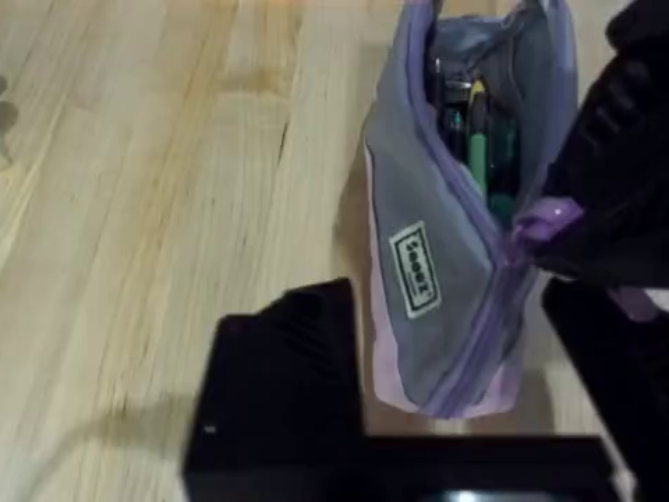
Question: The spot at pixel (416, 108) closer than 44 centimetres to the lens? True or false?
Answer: true

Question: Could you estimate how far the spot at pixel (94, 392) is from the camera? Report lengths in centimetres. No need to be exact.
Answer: The depth is 26 centimetres.

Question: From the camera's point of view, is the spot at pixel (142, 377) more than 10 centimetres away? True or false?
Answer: true

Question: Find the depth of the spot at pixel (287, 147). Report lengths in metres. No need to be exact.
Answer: The spot at pixel (287, 147) sits about 0.32 metres away.

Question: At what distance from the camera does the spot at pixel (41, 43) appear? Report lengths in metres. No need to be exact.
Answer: Close to 0.33 metres.

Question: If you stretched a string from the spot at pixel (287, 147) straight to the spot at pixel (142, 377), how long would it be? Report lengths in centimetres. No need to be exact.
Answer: The distance is about 16 centimetres.

